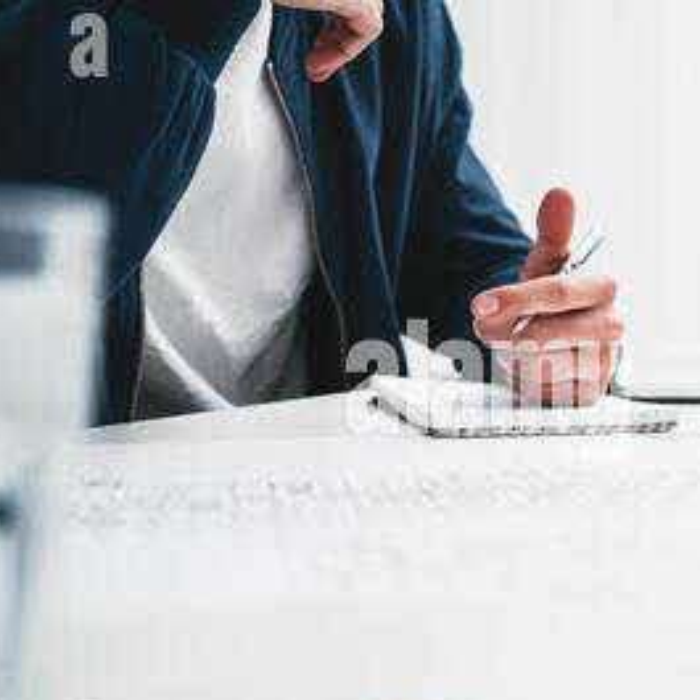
Could you check which is nearer to the camera, the jacket zipper at [313, 210] or the spiral notebook at [508, 410]?
Answer:
The spiral notebook, it seems.
Work out how far the jacket zipper at [313, 210] is from the spiral notebook at [508, 410].
Answer:
That's roughly 37 cm.
Can you estimate how far the spot at pixel [43, 352] is from the spot at pixel [46, 693]?
Answer:
Looks like 10 cm.
